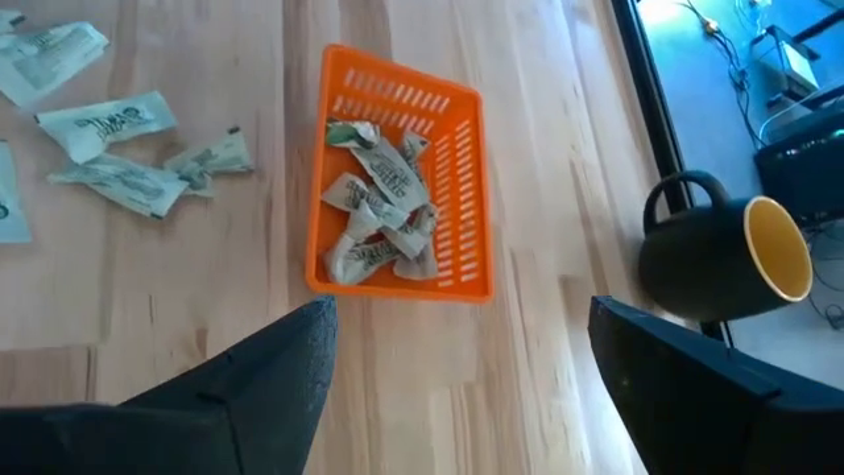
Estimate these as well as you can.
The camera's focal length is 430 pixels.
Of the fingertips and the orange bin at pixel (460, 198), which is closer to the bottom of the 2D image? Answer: the fingertips
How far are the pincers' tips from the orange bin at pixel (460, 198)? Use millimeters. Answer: 194 mm
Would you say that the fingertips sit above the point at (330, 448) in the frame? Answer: yes
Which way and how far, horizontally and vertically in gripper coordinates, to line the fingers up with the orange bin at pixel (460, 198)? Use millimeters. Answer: 13 mm right; 23 mm down
